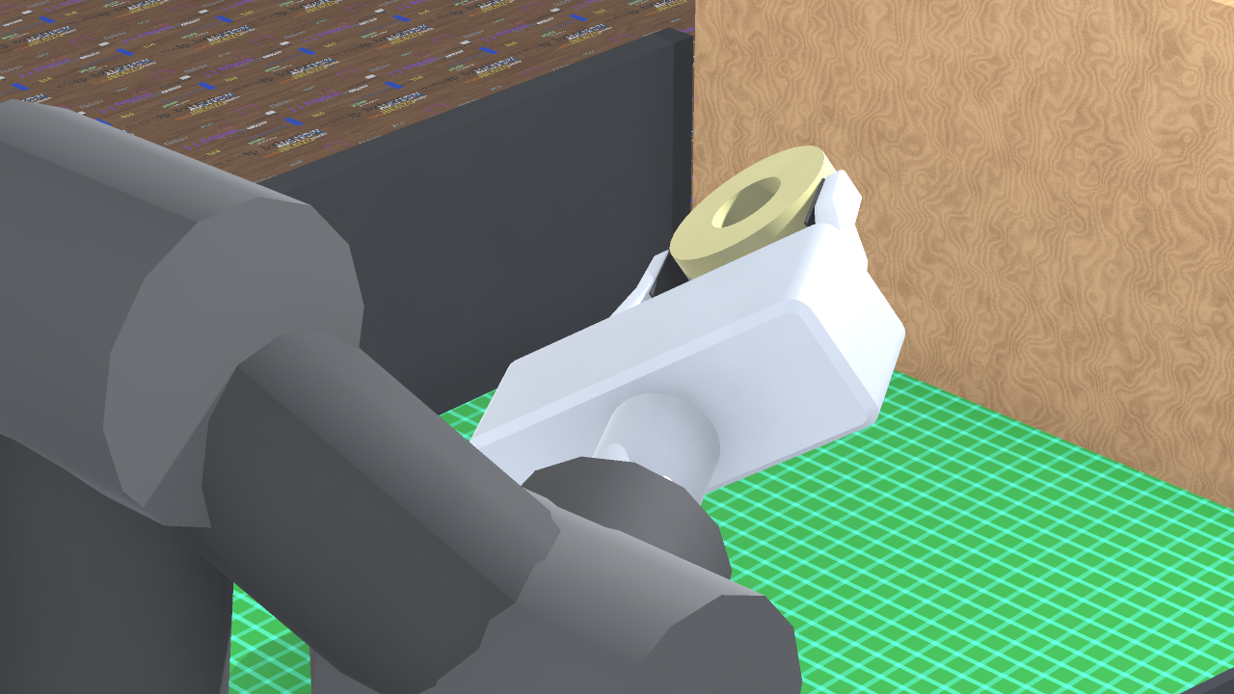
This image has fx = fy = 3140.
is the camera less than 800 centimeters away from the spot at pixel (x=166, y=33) yes
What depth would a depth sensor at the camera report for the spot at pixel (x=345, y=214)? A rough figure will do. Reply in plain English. Around 169 centimeters.
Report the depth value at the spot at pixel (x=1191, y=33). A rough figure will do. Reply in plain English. Around 158 centimeters.
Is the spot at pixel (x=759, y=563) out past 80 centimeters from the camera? yes
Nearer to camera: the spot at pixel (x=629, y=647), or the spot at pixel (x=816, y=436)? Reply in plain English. Closer: the spot at pixel (x=629, y=647)
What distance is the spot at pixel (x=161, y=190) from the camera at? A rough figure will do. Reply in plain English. The camera is 94 centimeters from the spot at pixel (x=161, y=190).
